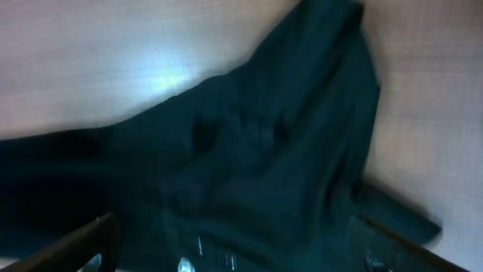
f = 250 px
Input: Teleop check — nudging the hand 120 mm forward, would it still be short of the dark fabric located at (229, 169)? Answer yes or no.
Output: Yes.
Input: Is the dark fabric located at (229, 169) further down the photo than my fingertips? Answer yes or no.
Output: No.
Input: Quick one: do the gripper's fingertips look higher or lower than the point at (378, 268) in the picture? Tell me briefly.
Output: In the picture, the gripper's fingertips appear higher than the point at (378, 268).
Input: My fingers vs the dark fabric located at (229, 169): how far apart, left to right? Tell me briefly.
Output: Estimate: 12 mm to the left.
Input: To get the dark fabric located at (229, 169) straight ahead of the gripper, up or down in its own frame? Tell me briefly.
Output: Shift down.
